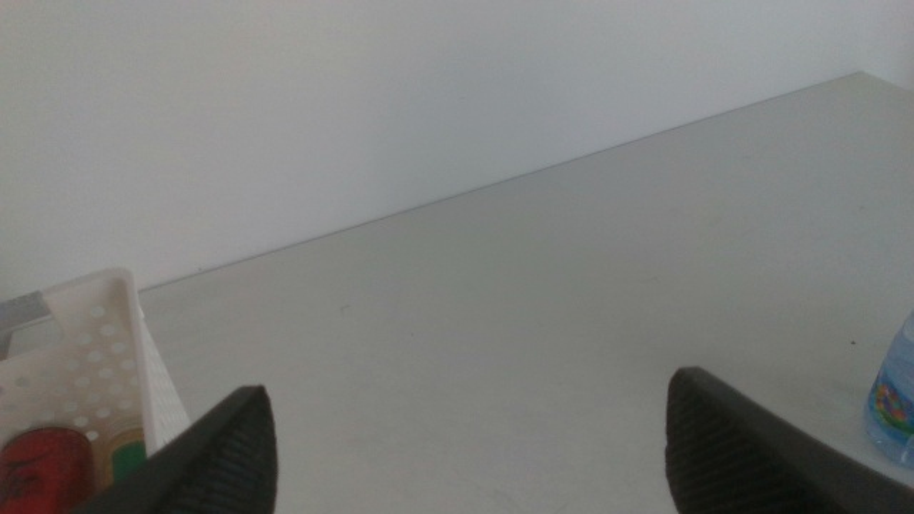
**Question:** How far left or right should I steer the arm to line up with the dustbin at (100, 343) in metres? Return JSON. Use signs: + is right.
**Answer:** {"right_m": -0.240}

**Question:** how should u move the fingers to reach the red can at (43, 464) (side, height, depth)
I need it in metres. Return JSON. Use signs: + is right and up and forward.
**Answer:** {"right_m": -0.267, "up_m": -0.199, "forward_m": 0.238}

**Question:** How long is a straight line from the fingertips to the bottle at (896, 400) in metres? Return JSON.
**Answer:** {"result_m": 0.375}

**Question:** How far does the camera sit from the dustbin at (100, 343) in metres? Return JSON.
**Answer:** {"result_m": 0.432}

